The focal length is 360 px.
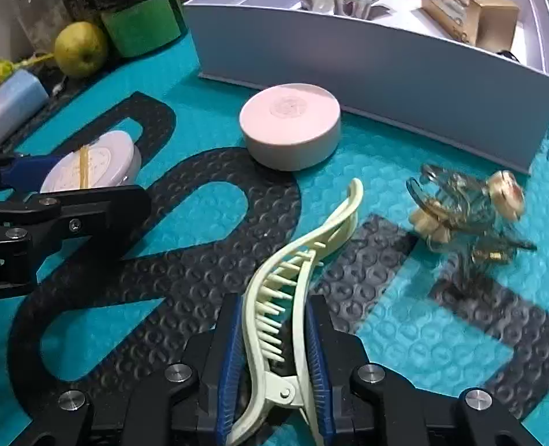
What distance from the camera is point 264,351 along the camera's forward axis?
0.108m

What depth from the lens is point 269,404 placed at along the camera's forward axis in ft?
0.322

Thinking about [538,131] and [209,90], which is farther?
[209,90]

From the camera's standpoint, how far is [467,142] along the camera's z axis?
162mm

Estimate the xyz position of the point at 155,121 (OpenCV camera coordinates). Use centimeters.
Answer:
(-7.7, -6.5, 21.4)

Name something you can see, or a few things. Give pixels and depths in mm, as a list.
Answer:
- round pink-topped jar [291, 125]: 160 mm
- cream hair clip [282, 307]: 125 mm
- open white box [369, 70]: 164 mm

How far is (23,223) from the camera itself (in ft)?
0.315

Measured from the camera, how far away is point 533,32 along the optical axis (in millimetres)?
191

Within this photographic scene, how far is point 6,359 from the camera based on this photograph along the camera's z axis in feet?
0.425

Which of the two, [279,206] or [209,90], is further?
[209,90]

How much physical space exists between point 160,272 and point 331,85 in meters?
0.132

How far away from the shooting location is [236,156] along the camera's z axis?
18.4 centimetres

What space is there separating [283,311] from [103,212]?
0.251ft

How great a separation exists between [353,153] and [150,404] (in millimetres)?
147

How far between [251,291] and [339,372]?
47mm

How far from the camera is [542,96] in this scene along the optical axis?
11.7 centimetres

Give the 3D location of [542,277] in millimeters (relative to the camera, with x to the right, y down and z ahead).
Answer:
(115, 25, 120)

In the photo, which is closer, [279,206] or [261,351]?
[261,351]
